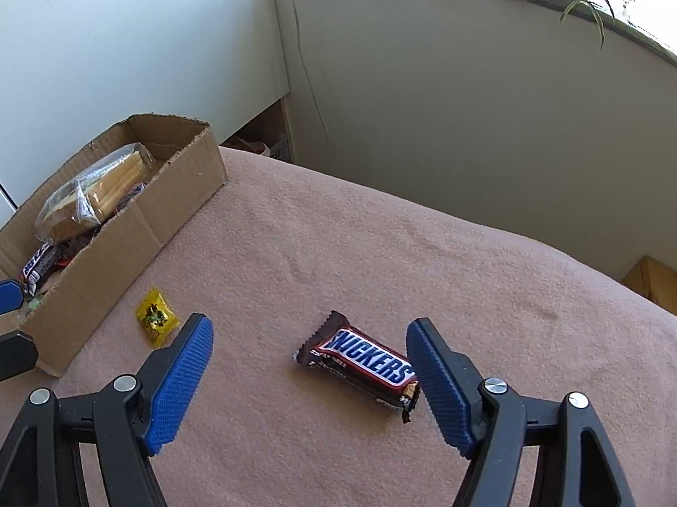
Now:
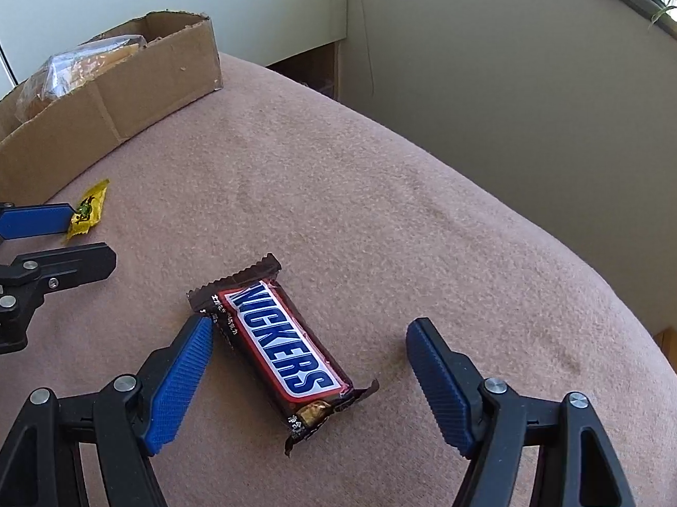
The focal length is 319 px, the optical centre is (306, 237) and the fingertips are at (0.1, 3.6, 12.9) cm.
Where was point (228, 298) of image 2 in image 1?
[325, 347]
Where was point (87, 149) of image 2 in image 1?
[135, 260]
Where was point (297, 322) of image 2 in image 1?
[378, 344]
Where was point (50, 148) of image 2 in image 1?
[108, 267]
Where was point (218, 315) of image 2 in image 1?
[323, 360]
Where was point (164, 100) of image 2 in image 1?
[189, 203]
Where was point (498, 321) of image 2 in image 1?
[492, 304]
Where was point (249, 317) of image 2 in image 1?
[349, 353]
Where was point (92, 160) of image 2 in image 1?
[140, 268]
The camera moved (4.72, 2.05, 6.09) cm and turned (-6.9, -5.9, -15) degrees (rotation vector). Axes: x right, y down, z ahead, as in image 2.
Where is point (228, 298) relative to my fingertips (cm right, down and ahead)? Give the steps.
In image 1: (325, 347)
Lens distortion: small
Corrected for the turn = (325, 347) rotated by (6.9, 5.9, 15) degrees = (333, 312)
Disparity in x = 333 - 228 = 105 px
Pixels from centre = 333 - 306 = 27 px
Depth = (focal length · move right - pixels from centre · move ahead) / disparity = (319 · 4.72 - 27 · 6.09) / 105 = (1505.68 - 164.43) / 105 = 1341.25 / 105 = 12.8 cm
Right of the camera ≈ -3.3 cm
Down from the camera ≈ 2.6 cm
From the fingertips = (right, down, depth) - fingertips = (-3.3, 2.6, 12.8) - (0.1, 3.6, 12.9) = (-3.4, -1.0, -0.1) cm
Would closing now pinch that exact spot? maybe
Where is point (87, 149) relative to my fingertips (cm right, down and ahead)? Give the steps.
In image 1: (135, 260)
Lens distortion: too large to triangulate
Estimated depth ≈ 18.2 cm
Right of the camera ≈ -15.7 cm
Down from the camera ≈ -6.3 cm
From the fingertips = (right, down, depth) - fingertips = (-15.7, -6.3, 18.2) - (0.1, 3.6, 12.9) = (-15.8, -9.9, 5.3) cm
Would closing now pinch that exact spot? no
